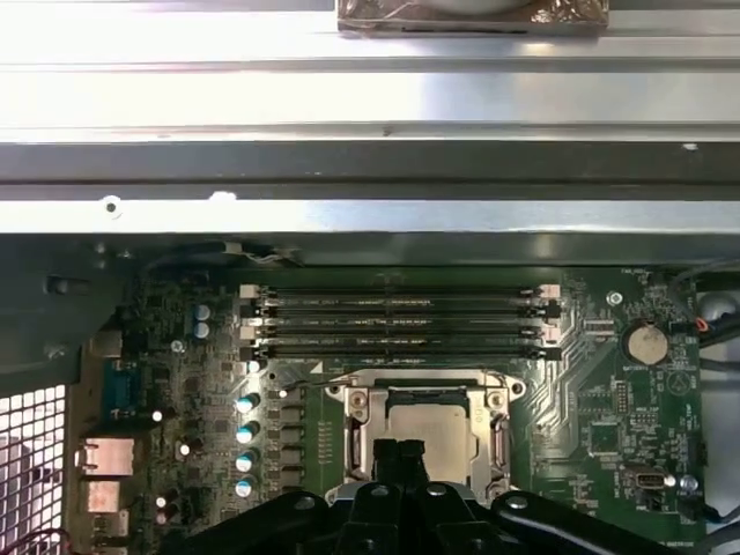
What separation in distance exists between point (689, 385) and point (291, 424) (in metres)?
0.206

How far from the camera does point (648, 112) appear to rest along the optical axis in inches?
10.57

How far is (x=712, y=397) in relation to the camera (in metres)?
0.249

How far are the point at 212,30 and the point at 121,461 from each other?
0.801 ft

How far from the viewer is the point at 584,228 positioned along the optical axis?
92 mm

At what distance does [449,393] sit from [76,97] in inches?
10.84

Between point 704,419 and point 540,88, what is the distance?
0.208 meters

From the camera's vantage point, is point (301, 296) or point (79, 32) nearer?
point (301, 296)

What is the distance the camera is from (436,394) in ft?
0.760

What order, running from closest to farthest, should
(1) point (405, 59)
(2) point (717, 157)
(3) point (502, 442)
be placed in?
(2) point (717, 157)
(3) point (502, 442)
(1) point (405, 59)

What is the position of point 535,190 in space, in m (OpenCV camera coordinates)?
(0.034, -0.019, 0.092)

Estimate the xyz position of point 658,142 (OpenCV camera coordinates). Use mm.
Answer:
(59, -28, 91)

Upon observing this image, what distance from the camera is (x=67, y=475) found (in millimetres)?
200

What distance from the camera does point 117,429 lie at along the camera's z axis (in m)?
0.216

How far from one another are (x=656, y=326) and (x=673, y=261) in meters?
0.034

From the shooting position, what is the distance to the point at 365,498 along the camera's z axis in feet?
0.369

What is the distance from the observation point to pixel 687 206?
0.091 m

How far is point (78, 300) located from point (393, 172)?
0.140 meters

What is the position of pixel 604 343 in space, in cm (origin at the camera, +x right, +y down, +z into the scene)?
(12.3, 3.2, 23.7)

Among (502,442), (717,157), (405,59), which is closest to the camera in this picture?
(717,157)

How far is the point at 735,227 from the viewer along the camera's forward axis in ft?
0.301

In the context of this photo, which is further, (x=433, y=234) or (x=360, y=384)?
(x=360, y=384)

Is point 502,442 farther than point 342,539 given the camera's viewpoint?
Yes
